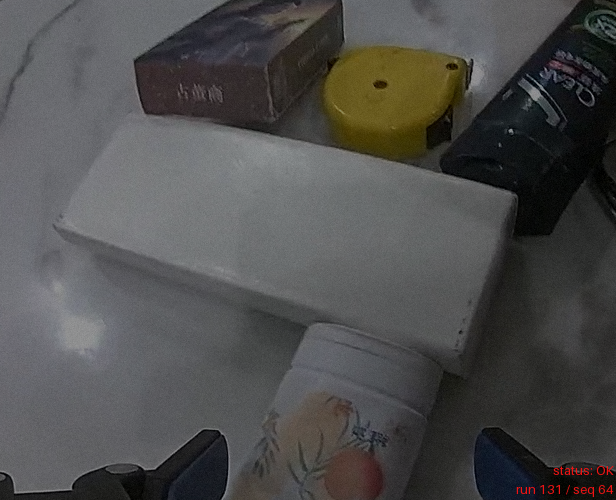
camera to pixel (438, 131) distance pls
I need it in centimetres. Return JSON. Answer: {"estimate_cm": 22.5}
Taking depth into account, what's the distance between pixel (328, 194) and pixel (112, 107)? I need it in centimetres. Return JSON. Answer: {"estimate_cm": 15.0}
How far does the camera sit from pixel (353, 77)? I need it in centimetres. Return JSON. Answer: {"estimate_cm": 23.6}
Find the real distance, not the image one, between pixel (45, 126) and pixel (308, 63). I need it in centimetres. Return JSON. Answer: {"estimate_cm": 14.7}
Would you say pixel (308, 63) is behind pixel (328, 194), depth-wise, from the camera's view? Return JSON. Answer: {"estimate": true}
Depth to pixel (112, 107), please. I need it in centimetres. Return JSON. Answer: {"estimate_cm": 28.8}
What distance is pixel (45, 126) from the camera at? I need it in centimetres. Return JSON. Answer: {"estimate_cm": 29.2}
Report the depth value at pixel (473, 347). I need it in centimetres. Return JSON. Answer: {"estimate_cm": 17.0}
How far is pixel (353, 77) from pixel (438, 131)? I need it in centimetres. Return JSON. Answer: {"estimate_cm": 4.0}
